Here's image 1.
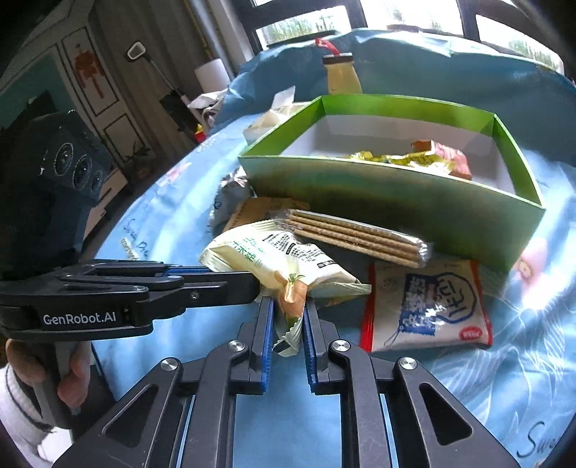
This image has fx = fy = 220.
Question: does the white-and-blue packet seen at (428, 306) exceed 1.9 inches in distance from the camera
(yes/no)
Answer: yes

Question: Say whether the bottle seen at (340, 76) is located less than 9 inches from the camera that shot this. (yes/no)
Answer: no

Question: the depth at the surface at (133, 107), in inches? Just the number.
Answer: 59.8

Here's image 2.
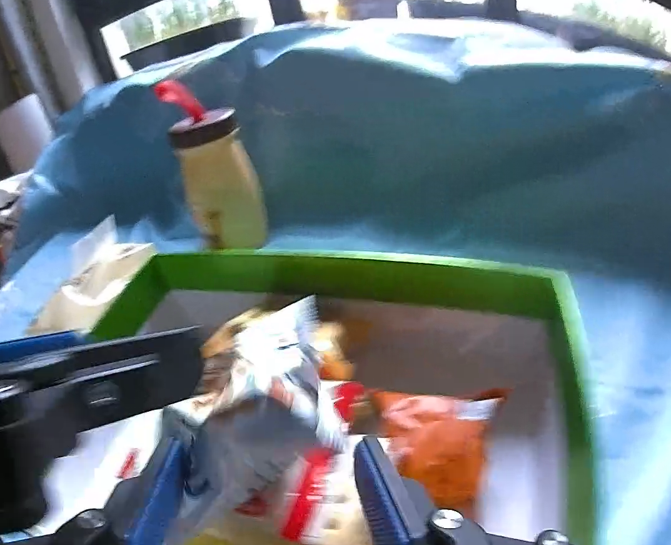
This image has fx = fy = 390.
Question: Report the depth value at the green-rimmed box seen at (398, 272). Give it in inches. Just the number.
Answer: 8.8

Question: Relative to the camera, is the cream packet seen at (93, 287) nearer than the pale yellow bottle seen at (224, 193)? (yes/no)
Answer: yes

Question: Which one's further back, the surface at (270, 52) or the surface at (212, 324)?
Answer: surface at (270, 52)

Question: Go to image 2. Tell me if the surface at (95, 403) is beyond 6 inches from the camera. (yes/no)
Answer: no

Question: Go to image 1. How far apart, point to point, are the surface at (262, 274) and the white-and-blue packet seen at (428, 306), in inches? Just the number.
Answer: 4.2

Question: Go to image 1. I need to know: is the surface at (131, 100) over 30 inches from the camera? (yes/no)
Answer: yes

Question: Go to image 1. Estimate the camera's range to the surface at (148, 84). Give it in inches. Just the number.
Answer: 49.8

